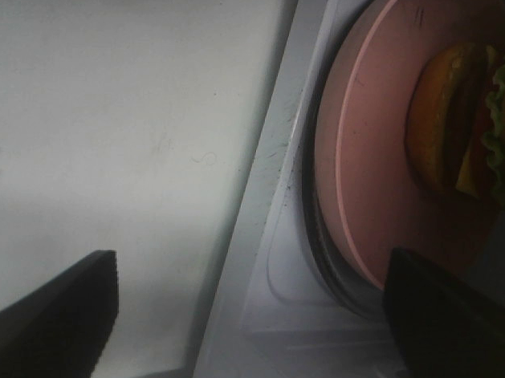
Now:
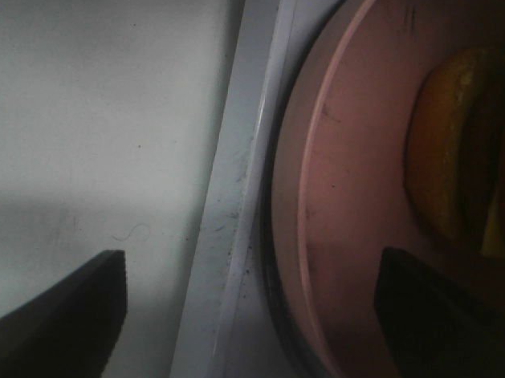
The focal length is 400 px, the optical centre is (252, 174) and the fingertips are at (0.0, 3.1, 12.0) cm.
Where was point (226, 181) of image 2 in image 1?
[278, 122]
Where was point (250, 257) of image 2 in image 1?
[291, 178]
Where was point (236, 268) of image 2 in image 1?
[283, 181]
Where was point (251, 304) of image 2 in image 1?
[290, 211]
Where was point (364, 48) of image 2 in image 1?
[387, 34]
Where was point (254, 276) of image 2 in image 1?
[293, 192]
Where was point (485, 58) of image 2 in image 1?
[471, 51]
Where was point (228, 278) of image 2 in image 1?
[277, 187]
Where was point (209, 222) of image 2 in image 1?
[263, 151]
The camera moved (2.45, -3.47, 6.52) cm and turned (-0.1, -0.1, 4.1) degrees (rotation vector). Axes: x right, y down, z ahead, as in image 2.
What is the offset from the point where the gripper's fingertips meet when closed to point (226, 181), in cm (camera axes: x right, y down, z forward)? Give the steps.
In image 1: (278, 122)
Lens distortion: small
Corrected for the turn = (278, 122) rotated by (0.1, 0.1, -4.1) degrees = (275, 120)
Shift in y = 120 - 181 = -61 px
Pixels from centre = 120 - 174 = -54 px
Depth = (focal length * move down - pixels from centre * move ahead) / shift = (400 * (-3.47) - (-54) * 6.52) / (-61) = (-1388 - (-352.08)) / (-61) = -1035.92 / (-61) = 17.0 cm
Right of the camera = (x - centre x) * depth / focal length = (226 - 252) * 17.0 / 400 = -1.1 cm
Down from the camera = (y - centre y) * depth / focal length = (181 - 174) * 17.0 / 400 = 0.3 cm
From the fingertips = (right, down, depth) - fingertips = (-1.1, 0.3, 17.0) - (0.0, 3.1, 12.0) = (-1.1, -2.8, 5.0) cm
Would the fingertips close on that exact spot? no
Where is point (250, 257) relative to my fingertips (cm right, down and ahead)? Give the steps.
In image 1: (291, 178)
Lens distortion: small
Corrected for the turn = (291, 178) rotated by (0.1, 0.1, -4.1) degrees = (292, 174)
Shift in y = 174 - 257 = -83 px
Pixels from centre = 174 - 174 = 0 px
Depth = (focal length * move down - pixels from centre * move ahead) / shift = (400 * (-3.47) - 0 * 6.52) / (-83) = (-1388 - 0) / (-83) = -1388 / (-83) = 16.7 cm
Right of the camera = (x - centre x) * depth / focal length = (250 - 252) * 16.7 / 400 = -0.1 cm
Down from the camera = (y - centre y) * depth / focal length = (257 - 174) * 16.7 / 400 = 3.5 cm
From the fingertips = (right, down, depth) - fingertips = (-0.1, 3.5, 16.7) - (0.0, 3.1, 12.0) = (-0.1, 0.4, 4.7) cm
Would the fingertips close on that exact spot? no
